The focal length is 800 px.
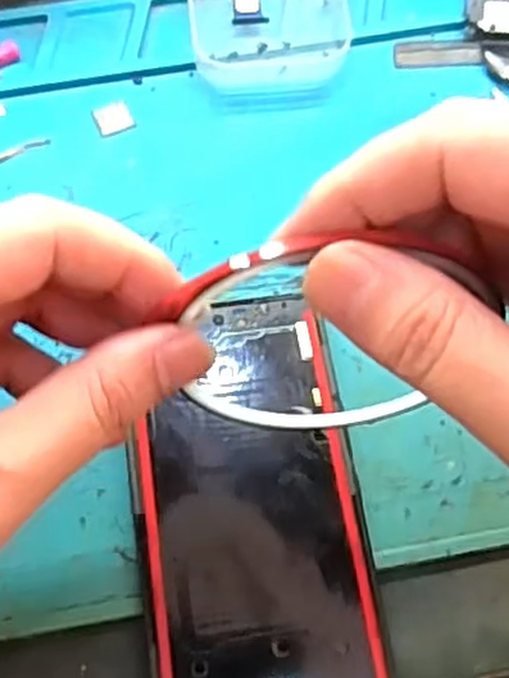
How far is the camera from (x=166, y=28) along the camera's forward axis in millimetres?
333

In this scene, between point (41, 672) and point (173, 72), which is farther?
point (173, 72)

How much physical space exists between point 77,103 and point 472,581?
232 mm

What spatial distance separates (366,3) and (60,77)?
0.433 ft

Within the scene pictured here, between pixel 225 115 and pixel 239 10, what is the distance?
1.87 inches

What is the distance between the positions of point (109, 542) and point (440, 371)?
147 mm

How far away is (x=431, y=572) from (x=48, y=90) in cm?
23.5

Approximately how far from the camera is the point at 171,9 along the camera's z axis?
1.103ft

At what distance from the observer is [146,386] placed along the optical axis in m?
0.186

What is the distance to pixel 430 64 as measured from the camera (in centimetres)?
33.9

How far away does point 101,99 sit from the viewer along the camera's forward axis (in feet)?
1.055

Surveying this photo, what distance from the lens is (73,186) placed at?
12.14 inches

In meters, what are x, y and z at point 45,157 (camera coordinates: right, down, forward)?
(-0.083, -0.072, 0.311)

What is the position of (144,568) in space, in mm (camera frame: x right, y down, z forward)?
(-36, 73, 251)

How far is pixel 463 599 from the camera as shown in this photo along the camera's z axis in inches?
10.45

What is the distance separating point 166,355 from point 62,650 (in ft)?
0.398

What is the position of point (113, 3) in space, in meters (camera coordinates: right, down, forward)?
(-0.060, -0.142, 0.337)

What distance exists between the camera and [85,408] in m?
0.176

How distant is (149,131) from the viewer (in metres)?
0.319
